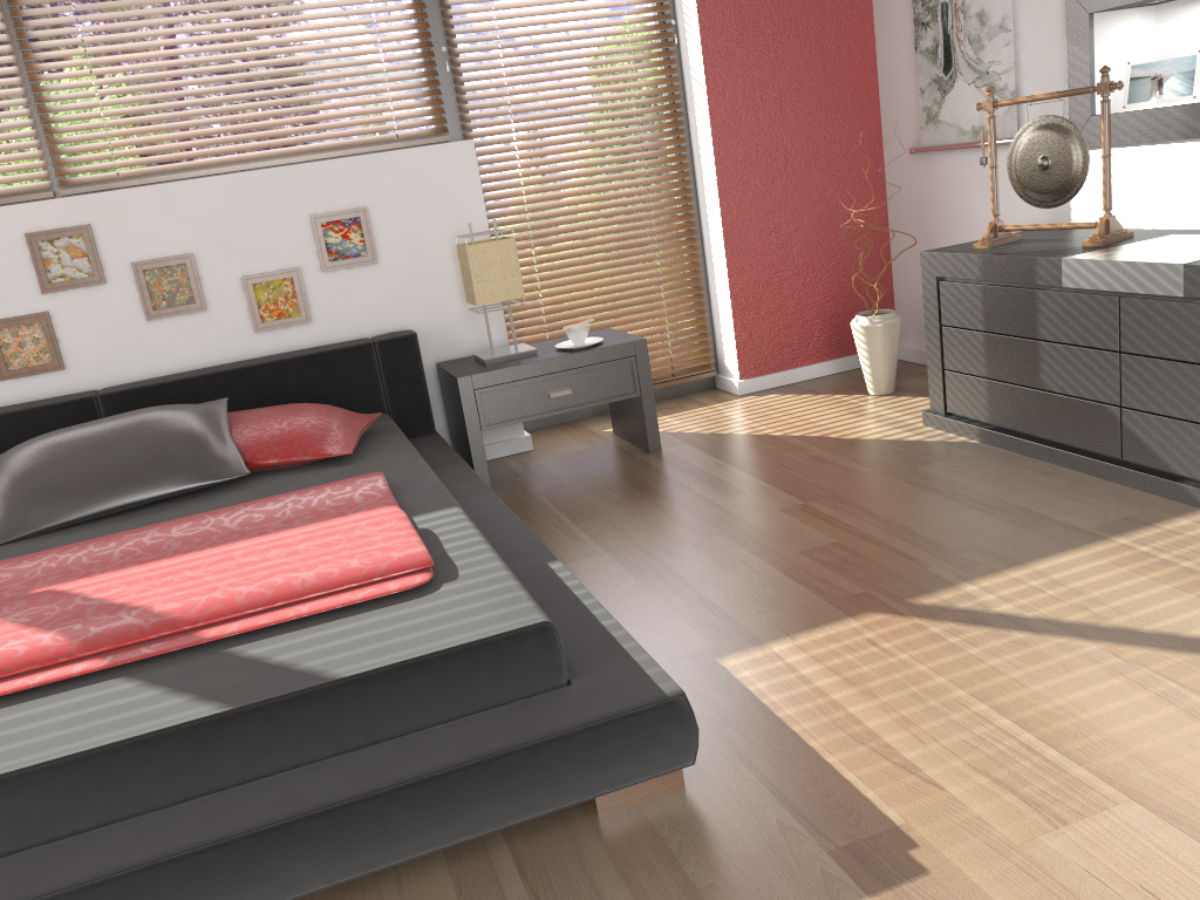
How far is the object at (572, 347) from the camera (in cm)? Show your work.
Edge pixels: (554, 347), (603, 340)
Physical span ≈ 17.8 cm
Apparent span = √((603 − 554)² + (347 − 340)²) = 49 px
Focal length ≈ 1040 px
Depth = focal length × physical span / apparent span = 1040 × 17.8 / 49 = 377.8 cm
